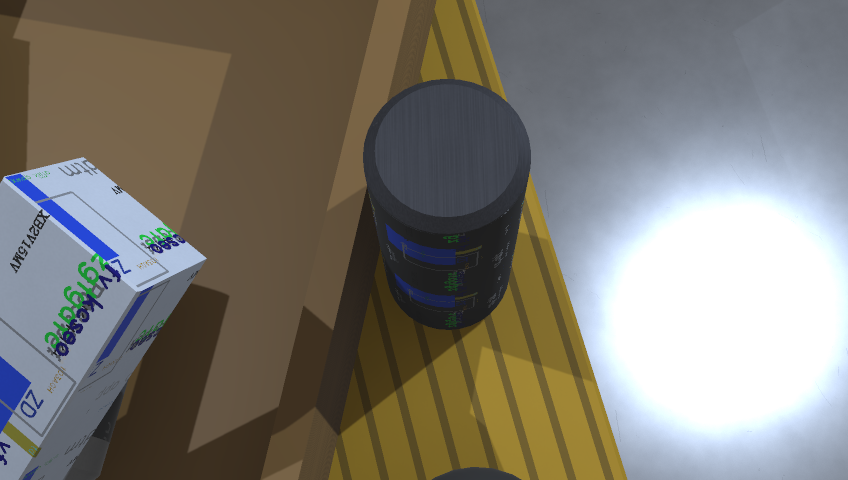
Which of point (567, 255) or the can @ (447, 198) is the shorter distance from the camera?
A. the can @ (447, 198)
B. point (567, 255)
A
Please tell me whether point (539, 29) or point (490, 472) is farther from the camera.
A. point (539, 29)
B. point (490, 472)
A
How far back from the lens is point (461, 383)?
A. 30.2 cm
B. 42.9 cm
B
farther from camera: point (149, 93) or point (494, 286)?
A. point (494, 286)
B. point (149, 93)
B
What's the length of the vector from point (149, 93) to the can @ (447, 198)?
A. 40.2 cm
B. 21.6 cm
B
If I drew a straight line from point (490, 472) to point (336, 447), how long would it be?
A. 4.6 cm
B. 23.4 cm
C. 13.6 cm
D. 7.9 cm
D
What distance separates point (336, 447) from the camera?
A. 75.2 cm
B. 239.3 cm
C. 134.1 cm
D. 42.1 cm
D
